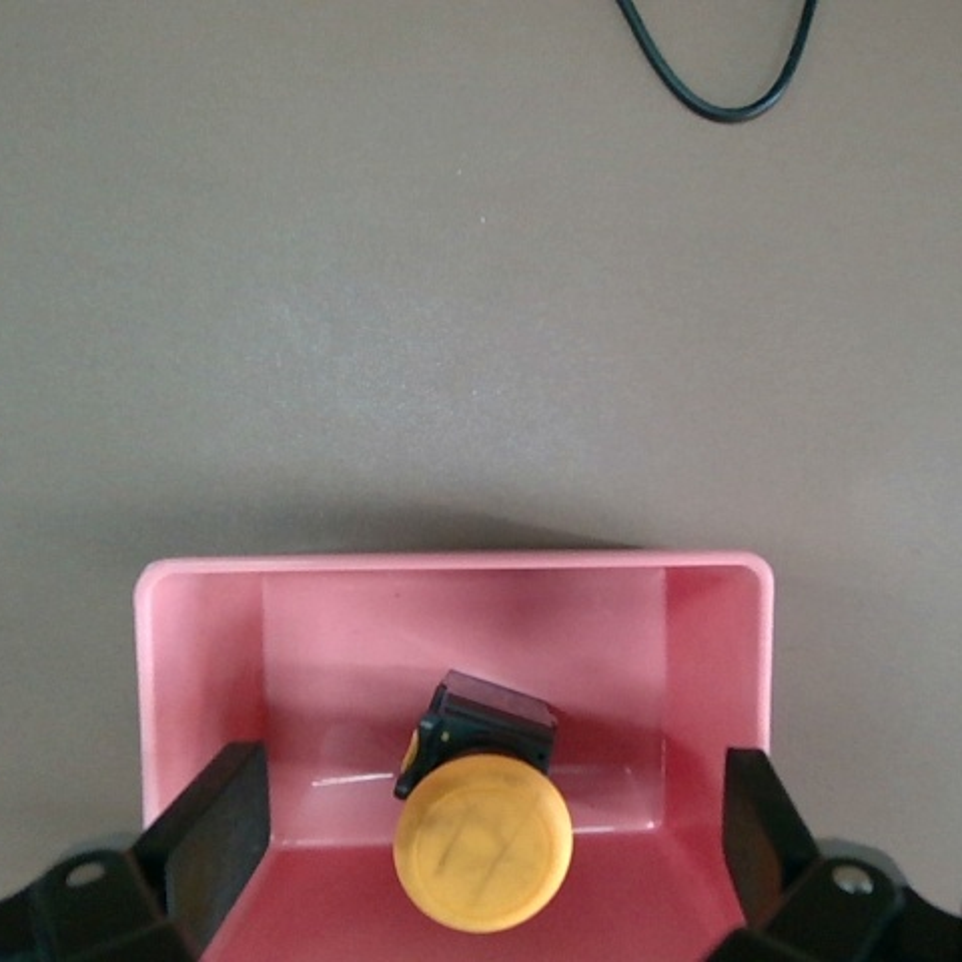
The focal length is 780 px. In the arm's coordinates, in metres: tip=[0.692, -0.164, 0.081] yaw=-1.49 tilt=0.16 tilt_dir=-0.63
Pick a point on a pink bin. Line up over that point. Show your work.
Pink bin: at (712, 602)
Going straight down, the gripper lands at: (501, 751)
Gap right in the picture ≈ 0.059 m
Gap up in the picture ≈ 0.026 m
Picture right, in the arm's axes = (cos(yaw), sin(yaw)) = (cos(-1.49), sin(-1.49)) = (0.081, -0.997)
Picture up, in the arm's axes = (-sin(yaw), cos(yaw)) = (0.997, 0.081)
Move = gap right × picture right + gap up × picture up = 0.059 × (0.081, -0.997) + 0.026 × (0.997, 0.081) = (0.031, -0.057) m
Target = tip + move = (0.692, -0.164) + (0.031, -0.057) = (0.723, -0.221) m
Distance to move = √(0.031² + (-0.057)²) = 0.065 m
Lined up already (within 0.02 m)? 0.065 ≥ 0.02, so no
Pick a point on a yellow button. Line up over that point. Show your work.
Yellow button: at (486, 840)
Going straight down, the gripper lands at: (501, 751)
Gap right in the picture ≈ -0.004 m
Gap up in the picture ≈ -0.017 m
Picture right, in the arm's axes = (cos(yaw), sin(yaw)) = (cos(-1.49), sin(-1.49)) = (0.081, -0.997)
Picture up, in the arm's axes = (-sin(yaw), cos(yaw)) = (0.997, 0.081)
Move = gap right × picture right + gap up × picture up = -0.004 × (0.081, -0.997) + (-0.017) × (0.997, 0.081) = (-0.017, 0.003) m
Target = tip + move = (0.692, -0.164) + (-0.017, 0.003) = (0.675, -0.161) m
Distance to move = √((-0.017)² + 0.003²) = 0.017 m
Lined up already (within 0.02 m)? 0.017 < 0.02, so yes
